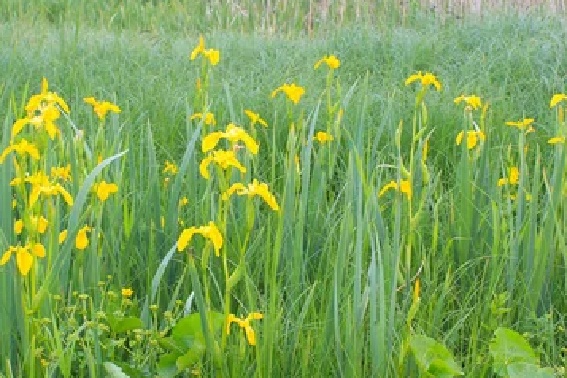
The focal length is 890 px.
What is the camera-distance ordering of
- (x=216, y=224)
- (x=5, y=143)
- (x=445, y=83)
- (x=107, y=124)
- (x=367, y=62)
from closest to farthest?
(x=216, y=224), (x=5, y=143), (x=107, y=124), (x=445, y=83), (x=367, y=62)

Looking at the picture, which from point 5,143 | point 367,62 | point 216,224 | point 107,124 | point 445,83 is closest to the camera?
point 216,224

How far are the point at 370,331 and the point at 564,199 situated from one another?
77 centimetres

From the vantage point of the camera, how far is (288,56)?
4.86 meters

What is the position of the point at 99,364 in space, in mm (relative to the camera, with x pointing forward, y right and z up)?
(1771, -366, -349)

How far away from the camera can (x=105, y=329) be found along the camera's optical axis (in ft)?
5.86

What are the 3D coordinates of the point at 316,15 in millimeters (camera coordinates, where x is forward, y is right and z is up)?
(7807, 293, 1526)

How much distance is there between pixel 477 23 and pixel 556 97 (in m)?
3.64

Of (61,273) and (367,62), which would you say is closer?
(61,273)

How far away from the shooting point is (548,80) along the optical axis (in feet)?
12.8

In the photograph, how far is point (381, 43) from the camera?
200 inches

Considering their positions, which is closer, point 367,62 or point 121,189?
point 121,189

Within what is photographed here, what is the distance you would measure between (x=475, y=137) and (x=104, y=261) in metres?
0.97

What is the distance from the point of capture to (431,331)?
1935 mm

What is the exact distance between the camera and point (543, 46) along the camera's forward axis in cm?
447

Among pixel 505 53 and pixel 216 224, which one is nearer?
pixel 216 224

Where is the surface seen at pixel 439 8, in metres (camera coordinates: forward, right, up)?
(6.79, 1.19, 1.38)

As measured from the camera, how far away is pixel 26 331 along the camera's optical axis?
1724mm

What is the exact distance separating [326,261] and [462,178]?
1.36 feet

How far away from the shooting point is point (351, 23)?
679 centimetres

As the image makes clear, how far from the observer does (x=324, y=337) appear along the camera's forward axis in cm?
179

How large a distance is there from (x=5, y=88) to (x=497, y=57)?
2.35 metres

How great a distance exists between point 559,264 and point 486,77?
1.92 metres
